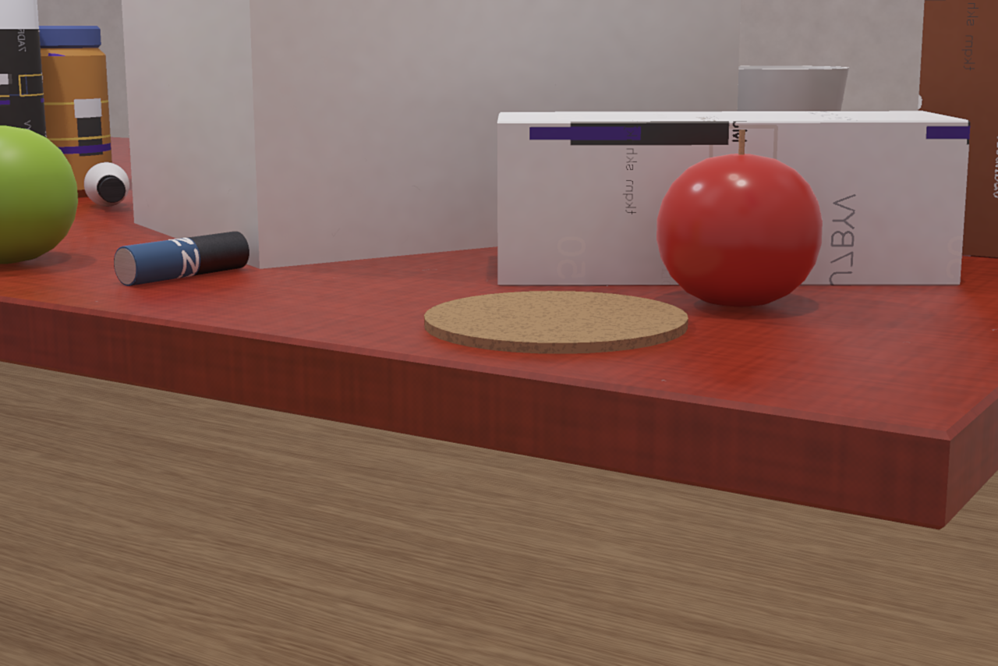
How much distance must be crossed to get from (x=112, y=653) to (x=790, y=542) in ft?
4.33

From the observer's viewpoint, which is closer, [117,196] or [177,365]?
[177,365]

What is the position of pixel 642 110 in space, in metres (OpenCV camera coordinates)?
(0.081, -0.125, 0.796)

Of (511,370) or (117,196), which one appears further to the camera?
(117,196)

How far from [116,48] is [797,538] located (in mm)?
2715

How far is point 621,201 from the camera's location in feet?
2.08

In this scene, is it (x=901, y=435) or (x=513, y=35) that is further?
(x=513, y=35)

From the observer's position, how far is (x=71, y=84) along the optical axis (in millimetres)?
969

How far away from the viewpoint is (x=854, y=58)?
12.867ft

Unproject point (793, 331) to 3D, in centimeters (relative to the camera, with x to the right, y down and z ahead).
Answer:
(11.3, 0.0, 54.5)

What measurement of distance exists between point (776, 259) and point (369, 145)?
239 mm

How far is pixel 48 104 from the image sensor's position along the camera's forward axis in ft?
3.17

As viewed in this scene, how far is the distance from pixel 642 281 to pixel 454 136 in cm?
15.1

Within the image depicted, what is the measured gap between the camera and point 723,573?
8.782 ft

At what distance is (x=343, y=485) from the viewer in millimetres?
3202

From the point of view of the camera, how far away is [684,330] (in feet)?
1.78

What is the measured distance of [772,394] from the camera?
0.45 metres
